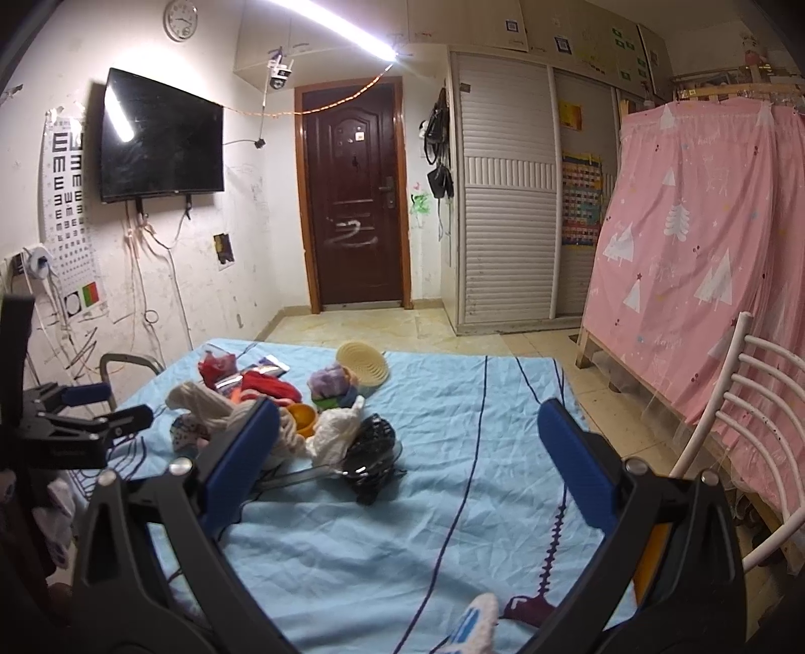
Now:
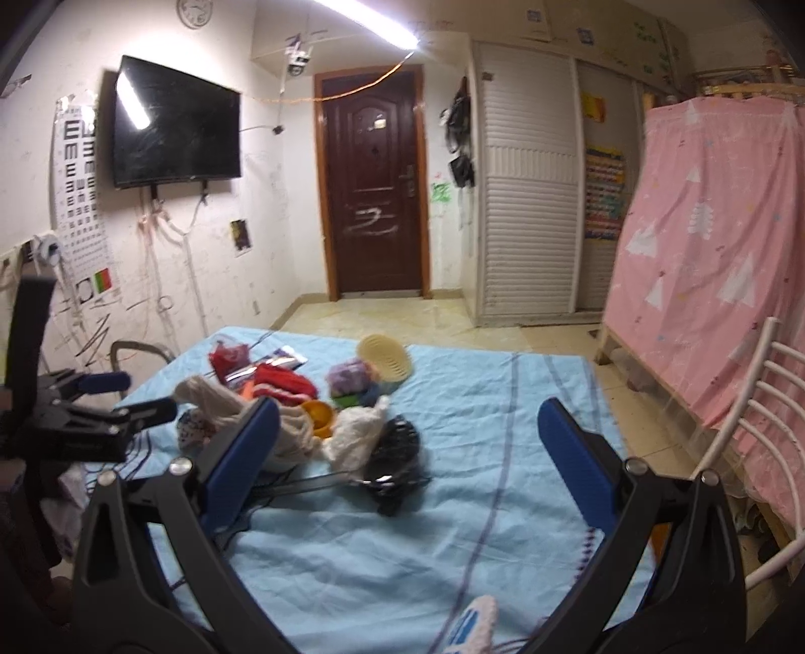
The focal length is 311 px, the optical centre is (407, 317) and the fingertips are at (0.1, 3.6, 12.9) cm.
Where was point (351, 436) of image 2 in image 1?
[331, 433]
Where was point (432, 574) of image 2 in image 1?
[408, 556]
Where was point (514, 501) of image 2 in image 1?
[484, 490]
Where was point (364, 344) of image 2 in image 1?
[342, 351]
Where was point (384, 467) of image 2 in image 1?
[361, 459]
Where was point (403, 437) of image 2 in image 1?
[379, 433]
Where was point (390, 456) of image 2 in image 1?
[366, 449]
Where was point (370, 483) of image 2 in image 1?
[349, 474]
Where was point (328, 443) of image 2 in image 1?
[310, 441]
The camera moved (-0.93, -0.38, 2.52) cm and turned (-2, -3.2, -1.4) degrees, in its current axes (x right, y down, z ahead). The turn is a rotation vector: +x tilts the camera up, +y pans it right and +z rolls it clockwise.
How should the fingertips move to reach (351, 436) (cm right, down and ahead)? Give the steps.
In image 1: (331, 433)
Lens distortion: small
With the camera's turn undone = (331, 433) rotated by (2, 3.2, 1.4) degrees = (347, 418)
Shift in y = 418 − 436 = -18 px
Pixels from centre = 418 − 317 = 101 px
Depth = (focal length × move down − pixels from centre × move ahead) ÷ shift = (311 × (-0.38) − 101 × 2.52) ÷ (-18) = (-118.18 − 254.52) ÷ (-18) = -372.7 ÷ (-18) = 20.7 cm
Right of the camera ≈ -4.0 cm
Down from the camera ≈ 8.5 cm
Offset = (right, down, depth) − fingertips = (-4.0, 8.5, 20.7) − (0.1, 3.6, 12.9) = (-4.1, 4.9, 7.8) cm
If I closed now, would that point be between the fingertips? no
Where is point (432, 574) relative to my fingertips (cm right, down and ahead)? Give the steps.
In image 1: (408, 556)
Lens distortion: too large to triangulate
Depth by eye ≈ 13.5 cm
Right of the camera ≈ 1.5 cm
Down from the camera ≈ 15.1 cm
Offset = (right, down, depth) − fingertips = (1.5, 15.1, 13.5) − (0.1, 3.6, 12.9) = (1.4, 11.5, 0.6) cm
If I closed now, would that point be between the fingertips? no
